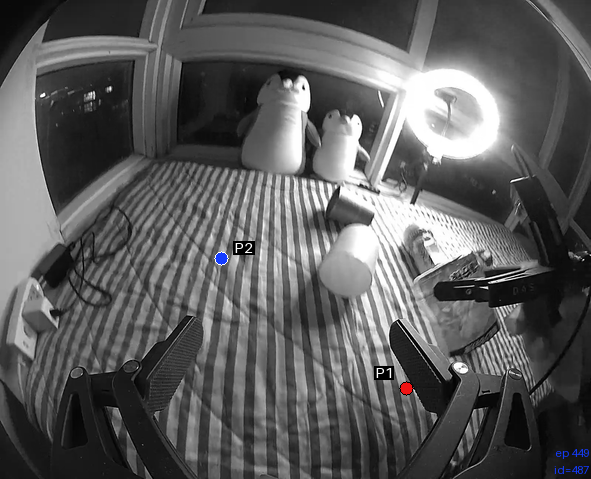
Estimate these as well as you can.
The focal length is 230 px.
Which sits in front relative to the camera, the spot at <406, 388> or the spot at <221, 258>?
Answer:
It's the spot at <406, 388>.
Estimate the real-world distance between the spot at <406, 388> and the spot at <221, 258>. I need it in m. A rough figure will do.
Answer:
Close to 0.31 meters.
